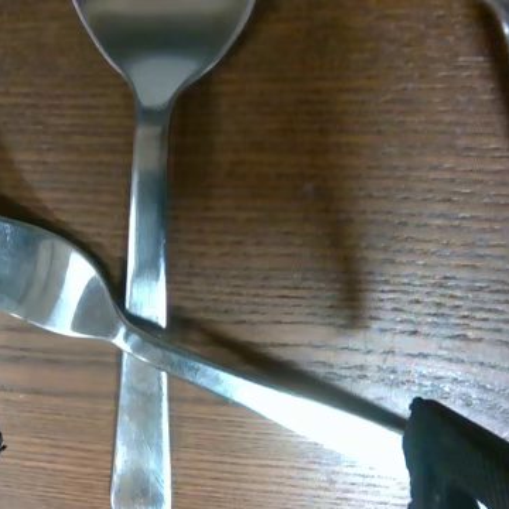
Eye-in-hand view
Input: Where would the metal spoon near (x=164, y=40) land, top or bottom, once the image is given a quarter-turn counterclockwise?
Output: bottom
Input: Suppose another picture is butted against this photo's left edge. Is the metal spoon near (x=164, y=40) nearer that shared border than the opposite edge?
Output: yes
